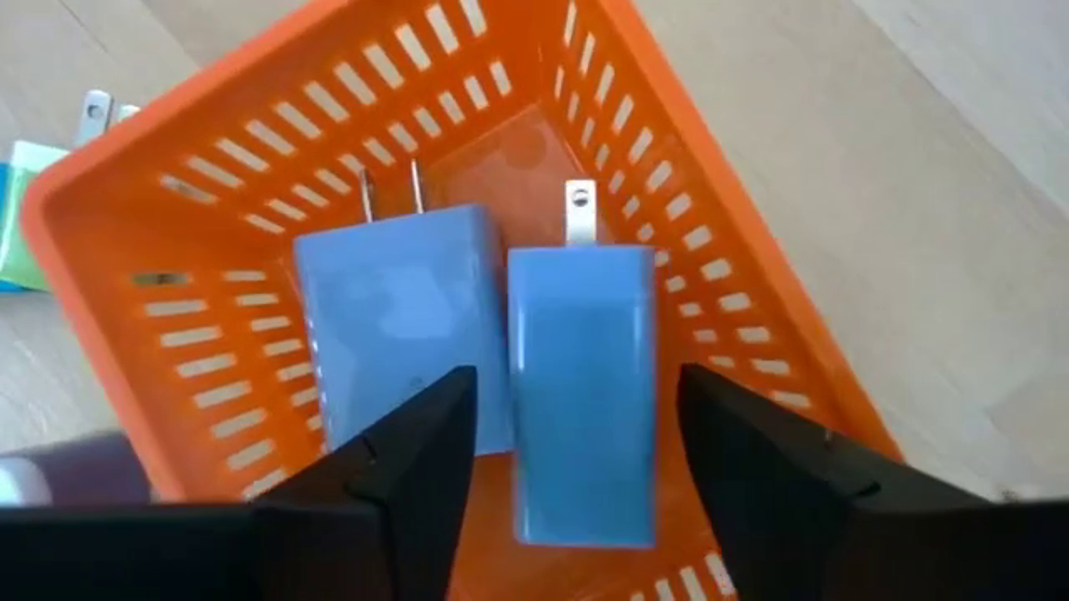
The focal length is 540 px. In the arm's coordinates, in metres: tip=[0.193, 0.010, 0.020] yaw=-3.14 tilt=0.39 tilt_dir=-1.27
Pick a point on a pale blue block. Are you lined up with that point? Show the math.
Pale blue block: pixel (580, 286)
Spot straight below the gripper: (584, 389)
Offset right in the image ≈ -0.001 m
Offset up in the image ≈ 0.020 m
Image right, in the arm's axes = (cos(yaw), sin(yaw)) = (cos(-3.14), sin(-3.14)) = (-1.000, -0.002)
Image up, in the arm's axes = (-sin(yaw), cos(yaw)) = (0.002, -1.000)
Move = offset right × image right + offset up × image up = -0.001 × (-1.000, -0.002) + 0.020 × (0.002, -1.000) = (0.001, -0.020) m
New position = tip + move = (0.193, 0.010) + (0.001, -0.020) = (0.194, -0.010) m
Length of the move = √(0.001² + (-0.020)²) = 0.02002 m
Lined up (within 0.02 m)? 0.02002 ≥ 0.02, so no
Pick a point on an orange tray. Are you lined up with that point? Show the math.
Orange tray: pixel (521, 92)
Spot straight below the gripper: (584, 389)
Offset right in the image ≈ -0.017 m
Offset up in the image ≈ 0.071 m
Image right, in the arm's axes = (cos(yaw), sin(yaw)) = (cos(-3.14), sin(-3.14)) = (-1.000, -0.002)
Image up, in the arm's axes = (-sin(yaw), cos(yaw)) = (0.002, -1.000)
Move = offset right × image right + offset up × image up = -0.017 × (-1.000, -0.002) + 0.071 × (0.002, -1.000) = (0.017, -0.071) m
New position = tip + move = (0.193, 0.010) + (0.017, -0.071) = (0.210, -0.061) m
Length of the move = √(0.017² + (-0.071)²) = 0.073 m
Lined up (within 0.02 m)? 0.073 ≥ 0.02, so no
